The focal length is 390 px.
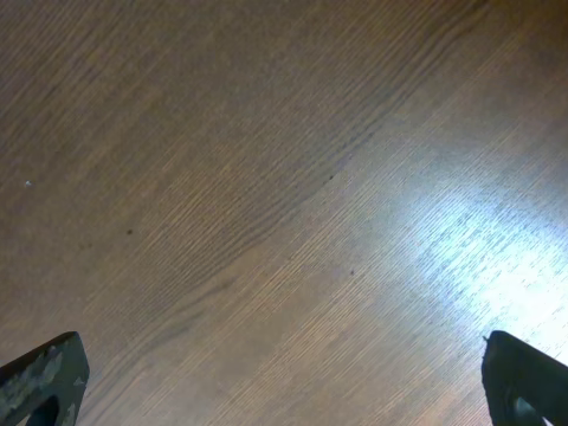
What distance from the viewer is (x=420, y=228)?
1.016ft

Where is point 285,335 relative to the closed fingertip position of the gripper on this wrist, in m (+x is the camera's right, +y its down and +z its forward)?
(0.001, 0.066, 0.221)

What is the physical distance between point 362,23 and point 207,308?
24.4 centimetres

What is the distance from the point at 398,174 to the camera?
299 millimetres

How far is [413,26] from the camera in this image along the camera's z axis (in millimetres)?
278

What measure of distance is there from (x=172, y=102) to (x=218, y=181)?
0.212 feet

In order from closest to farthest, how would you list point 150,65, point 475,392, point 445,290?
point 150,65 → point 445,290 → point 475,392

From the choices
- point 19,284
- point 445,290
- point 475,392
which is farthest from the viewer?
point 475,392

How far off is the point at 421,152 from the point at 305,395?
225 millimetres

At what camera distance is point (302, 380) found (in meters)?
0.326

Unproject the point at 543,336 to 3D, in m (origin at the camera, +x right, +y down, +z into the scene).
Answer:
(0.235, 0.112, 0.342)

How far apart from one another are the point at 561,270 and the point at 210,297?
0.303 m

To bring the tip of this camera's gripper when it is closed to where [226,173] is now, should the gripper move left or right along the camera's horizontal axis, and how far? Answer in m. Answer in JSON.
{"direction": "left", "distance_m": 0.043}

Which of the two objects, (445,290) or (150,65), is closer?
(150,65)

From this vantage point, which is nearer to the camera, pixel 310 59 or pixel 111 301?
pixel 310 59

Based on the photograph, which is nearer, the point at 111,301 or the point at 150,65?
the point at 150,65

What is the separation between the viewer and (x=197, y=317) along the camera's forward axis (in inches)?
12.03

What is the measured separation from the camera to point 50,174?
27.3 cm

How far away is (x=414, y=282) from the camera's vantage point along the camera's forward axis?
12.54 inches

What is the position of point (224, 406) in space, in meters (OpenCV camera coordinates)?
(-0.050, 0.163, 0.324)

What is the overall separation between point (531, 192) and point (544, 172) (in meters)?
0.019

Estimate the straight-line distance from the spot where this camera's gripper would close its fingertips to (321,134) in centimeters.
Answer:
21.5

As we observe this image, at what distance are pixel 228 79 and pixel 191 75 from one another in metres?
0.026

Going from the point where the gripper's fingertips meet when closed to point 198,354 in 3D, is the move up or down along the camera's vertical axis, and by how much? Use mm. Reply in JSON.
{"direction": "down", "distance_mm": 80}

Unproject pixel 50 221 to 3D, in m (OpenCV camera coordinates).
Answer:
(-0.170, 0.006, 0.280)

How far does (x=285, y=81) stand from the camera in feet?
0.907

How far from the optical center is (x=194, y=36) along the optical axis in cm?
26.5
